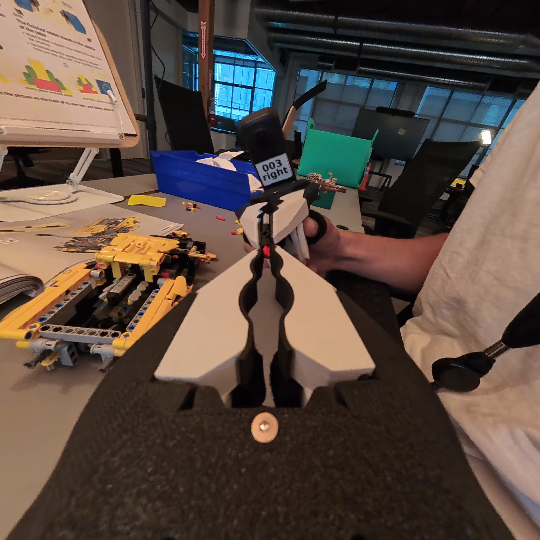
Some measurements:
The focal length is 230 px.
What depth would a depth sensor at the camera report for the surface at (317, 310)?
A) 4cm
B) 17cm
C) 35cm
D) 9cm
D
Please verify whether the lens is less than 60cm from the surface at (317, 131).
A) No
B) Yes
A
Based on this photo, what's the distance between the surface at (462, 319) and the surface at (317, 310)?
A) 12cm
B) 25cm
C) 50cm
B
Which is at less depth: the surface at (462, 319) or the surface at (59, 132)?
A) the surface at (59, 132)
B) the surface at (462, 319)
B
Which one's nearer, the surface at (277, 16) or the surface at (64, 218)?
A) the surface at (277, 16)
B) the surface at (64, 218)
B
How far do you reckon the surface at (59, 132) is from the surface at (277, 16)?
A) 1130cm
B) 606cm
B
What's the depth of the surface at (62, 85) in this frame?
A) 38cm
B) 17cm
A
